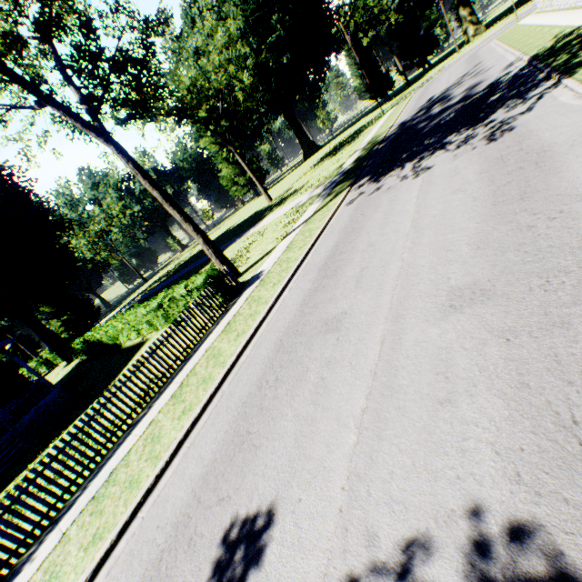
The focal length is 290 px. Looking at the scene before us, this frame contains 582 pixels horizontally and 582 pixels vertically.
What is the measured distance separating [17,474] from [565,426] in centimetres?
1790

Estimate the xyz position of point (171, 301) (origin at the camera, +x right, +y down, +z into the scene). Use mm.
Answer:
(-5910, 517, 14383)

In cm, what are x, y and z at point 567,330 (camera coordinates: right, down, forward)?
(328, 47, 345)

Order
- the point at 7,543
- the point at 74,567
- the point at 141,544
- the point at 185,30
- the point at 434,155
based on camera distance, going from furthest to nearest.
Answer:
the point at 185,30 → the point at 434,155 → the point at 7,543 → the point at 74,567 → the point at 141,544

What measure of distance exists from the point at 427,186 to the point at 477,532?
9517 millimetres

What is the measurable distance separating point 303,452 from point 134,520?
3844 millimetres

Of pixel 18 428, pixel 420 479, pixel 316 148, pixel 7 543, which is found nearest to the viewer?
pixel 420 479

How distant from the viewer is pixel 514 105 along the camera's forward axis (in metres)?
10.9

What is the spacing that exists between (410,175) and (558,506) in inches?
464

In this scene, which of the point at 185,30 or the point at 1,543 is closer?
the point at 1,543

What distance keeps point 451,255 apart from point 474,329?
2.26 meters

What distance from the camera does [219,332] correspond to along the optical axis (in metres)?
10.5

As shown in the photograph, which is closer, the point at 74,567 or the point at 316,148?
the point at 74,567

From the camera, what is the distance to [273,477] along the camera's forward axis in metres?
4.34

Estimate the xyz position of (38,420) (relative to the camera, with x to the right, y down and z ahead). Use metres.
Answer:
(-15.74, 8.09, 18.16)

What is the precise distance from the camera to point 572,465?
254 centimetres

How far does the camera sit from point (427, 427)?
3.54 m

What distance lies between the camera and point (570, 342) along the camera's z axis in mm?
3332

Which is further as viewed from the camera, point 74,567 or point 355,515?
point 74,567

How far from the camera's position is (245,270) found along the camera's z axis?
53.4ft

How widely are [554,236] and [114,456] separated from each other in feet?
35.8

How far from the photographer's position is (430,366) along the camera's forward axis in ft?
13.8

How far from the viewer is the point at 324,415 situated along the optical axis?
469 centimetres
